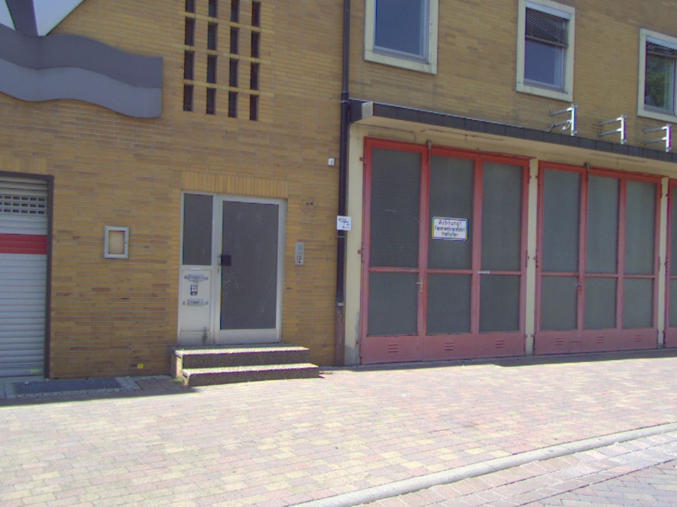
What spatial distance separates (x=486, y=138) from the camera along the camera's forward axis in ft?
35.7

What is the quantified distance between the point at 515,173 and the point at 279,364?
231 inches

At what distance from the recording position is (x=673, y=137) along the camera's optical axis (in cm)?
1374

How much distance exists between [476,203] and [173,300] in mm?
5555

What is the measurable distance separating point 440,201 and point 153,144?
4.89 m

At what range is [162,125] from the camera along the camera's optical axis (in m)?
7.87

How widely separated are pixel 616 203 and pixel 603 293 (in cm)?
174

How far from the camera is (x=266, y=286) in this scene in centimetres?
879

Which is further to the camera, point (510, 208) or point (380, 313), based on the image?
point (510, 208)

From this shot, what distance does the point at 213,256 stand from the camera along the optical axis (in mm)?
8268

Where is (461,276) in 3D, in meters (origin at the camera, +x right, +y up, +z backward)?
(2.08, -0.39, -10.67)

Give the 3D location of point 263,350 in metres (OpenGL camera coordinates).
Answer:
(-1.01, -1.27, -8.03)

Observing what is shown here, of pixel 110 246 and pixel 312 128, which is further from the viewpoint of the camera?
pixel 312 128

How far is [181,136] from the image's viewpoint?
26.2 ft

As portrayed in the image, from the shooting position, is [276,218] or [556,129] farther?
[556,129]

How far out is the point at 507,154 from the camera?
36.6 ft

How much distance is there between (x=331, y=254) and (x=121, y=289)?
10.5 feet

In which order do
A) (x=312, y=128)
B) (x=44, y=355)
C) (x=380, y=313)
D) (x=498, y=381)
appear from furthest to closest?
(x=380, y=313) → (x=312, y=128) → (x=498, y=381) → (x=44, y=355)

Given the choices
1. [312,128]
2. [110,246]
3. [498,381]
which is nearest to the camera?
[110,246]

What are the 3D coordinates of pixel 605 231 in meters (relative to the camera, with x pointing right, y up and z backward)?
(5.22, 0.40, -12.61)

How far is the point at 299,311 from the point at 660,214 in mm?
8726

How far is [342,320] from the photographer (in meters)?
9.34

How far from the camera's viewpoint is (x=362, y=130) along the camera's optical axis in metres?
9.55
